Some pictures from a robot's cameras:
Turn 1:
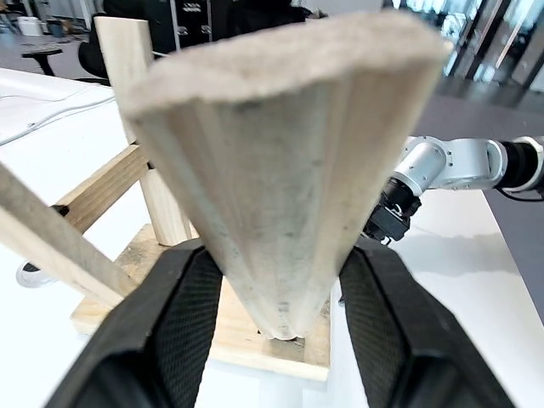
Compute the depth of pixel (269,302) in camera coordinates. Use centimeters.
9.7 centimeters.
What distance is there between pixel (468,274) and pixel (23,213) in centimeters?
Approximately 44.7 centimeters.
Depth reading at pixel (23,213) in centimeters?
Maybe 12.9 centimeters.
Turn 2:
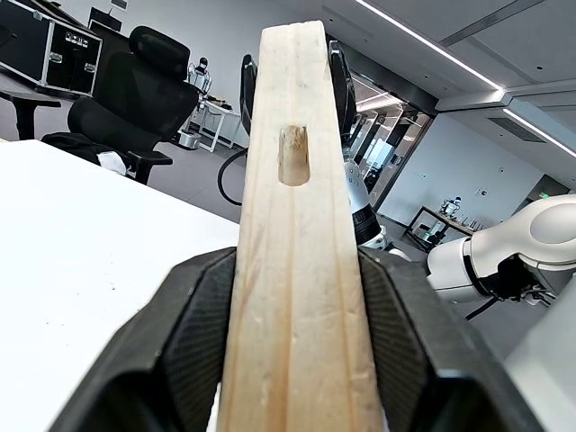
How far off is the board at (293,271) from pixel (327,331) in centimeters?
Around 2.0 centimeters.
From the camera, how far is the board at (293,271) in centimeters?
It's 8.3 centimeters away.
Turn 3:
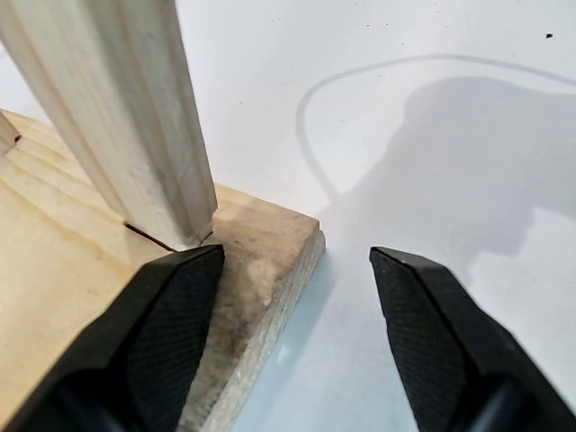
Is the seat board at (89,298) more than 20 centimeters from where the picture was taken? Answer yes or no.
No.
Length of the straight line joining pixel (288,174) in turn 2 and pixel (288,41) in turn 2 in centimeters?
Roughly 8.6 centimeters in a straight line.
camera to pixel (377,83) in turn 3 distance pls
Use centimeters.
It's about 18.0 centimeters away.
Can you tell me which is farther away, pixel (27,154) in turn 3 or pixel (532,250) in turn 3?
Pixel (27,154) in turn 3.
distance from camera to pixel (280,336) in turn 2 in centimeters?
Somewhere near 7.4 centimeters.
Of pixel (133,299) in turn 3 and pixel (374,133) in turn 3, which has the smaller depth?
Pixel (133,299) in turn 3 is closest.
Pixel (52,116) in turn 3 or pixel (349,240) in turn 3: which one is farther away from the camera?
Looks like pixel (349,240) in turn 3.
